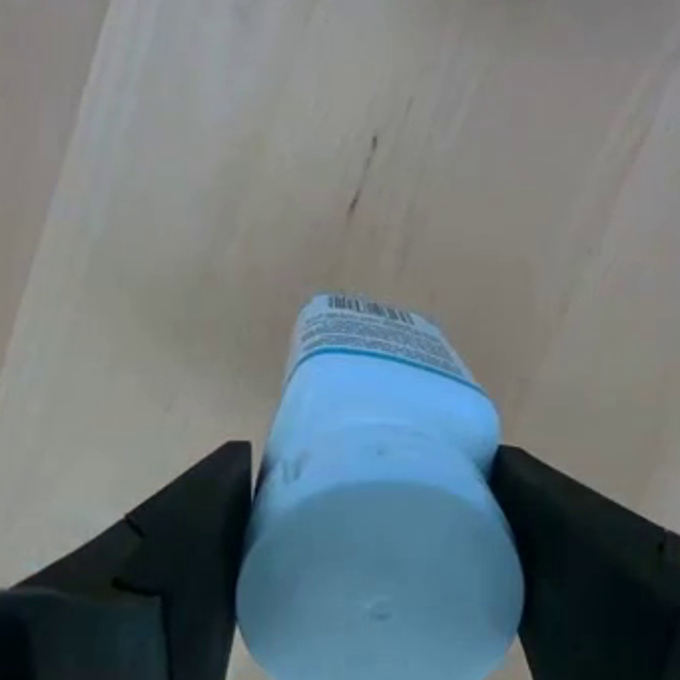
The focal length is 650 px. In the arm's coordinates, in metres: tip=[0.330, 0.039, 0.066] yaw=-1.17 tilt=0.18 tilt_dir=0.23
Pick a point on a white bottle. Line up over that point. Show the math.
White bottle: pixel (377, 549)
Going straight down, the gripper lands at: (378, 477)
Error right in the image ≈ -0.003 m
Error up in the image ≈ -0.001 m
Image right, in the arm's axes = (cos(yaw), sin(yaw)) = (cos(-1.17), sin(-1.17)) = (0.390, -0.921)
Image up, in the arm's axes = (-sin(yaw), cos(yaw)) = (0.921, 0.390)
Move = error right * image right + error up * image up = -0.003 * (0.390, -0.921) + (-0.001) * (0.921, 0.390) = (-0.002, 0.002) m
New position = tip + move = (0.330, 0.039) + (-0.002, 0.002) = (0.328, 0.041) m
Length of the move = sqrt((-0.002)^2 + 0.002^2) = 0.003 m
Lined up to begin with (within 0.02 m)? 0.003 < 0.02, so yes
